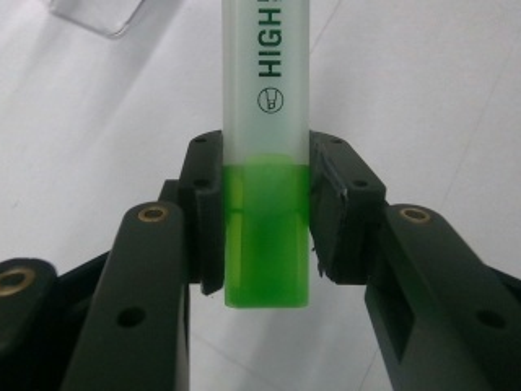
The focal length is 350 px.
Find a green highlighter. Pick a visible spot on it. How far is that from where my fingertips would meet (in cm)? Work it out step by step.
Where the fingertips would meet: pixel (256, 180), depth ≈ 10.8 cm
Green highlighter: pixel (266, 147), depth ≈ 8.9 cm
Ahead = object depth - fingertip depth = 8.9 - 10.8 = -1.9 cm
Right of the fingertips ≈ 0.2 cm
Down from the fingertips ≈ -0.8 cm
Total distance = √(ahead² + right² + down²) = √((-1.9)² + 0.2² + (-0.8)²) = 2.1 cm
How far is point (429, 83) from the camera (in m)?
0.181
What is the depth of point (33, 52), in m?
0.216
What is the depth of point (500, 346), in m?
0.049
